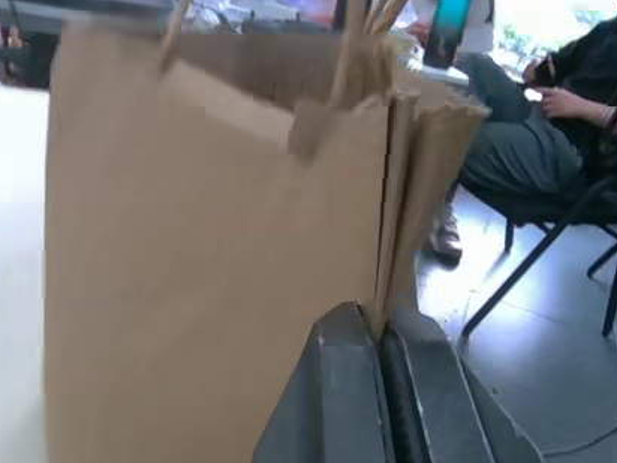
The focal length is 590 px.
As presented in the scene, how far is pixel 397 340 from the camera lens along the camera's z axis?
0.078 metres

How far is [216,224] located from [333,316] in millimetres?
49

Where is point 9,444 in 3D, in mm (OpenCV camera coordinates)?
(-132, 94, 252)

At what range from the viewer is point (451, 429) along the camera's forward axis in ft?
0.209

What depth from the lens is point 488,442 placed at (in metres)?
0.063

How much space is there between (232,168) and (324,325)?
53mm

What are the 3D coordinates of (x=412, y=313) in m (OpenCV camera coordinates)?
(0.015, 0.012, 0.085)

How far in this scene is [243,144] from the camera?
0.121m

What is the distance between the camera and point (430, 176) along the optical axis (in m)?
0.084

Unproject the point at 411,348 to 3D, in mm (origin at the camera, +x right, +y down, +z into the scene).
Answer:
(13, 15, 76)

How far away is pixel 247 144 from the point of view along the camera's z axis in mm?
119

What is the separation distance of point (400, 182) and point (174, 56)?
0.114m

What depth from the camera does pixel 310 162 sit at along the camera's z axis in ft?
0.321

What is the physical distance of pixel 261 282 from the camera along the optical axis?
10.9cm

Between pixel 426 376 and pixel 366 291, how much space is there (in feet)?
0.066

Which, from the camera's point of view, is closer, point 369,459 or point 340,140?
point 369,459

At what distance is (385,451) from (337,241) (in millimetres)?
37

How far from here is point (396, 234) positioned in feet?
0.282
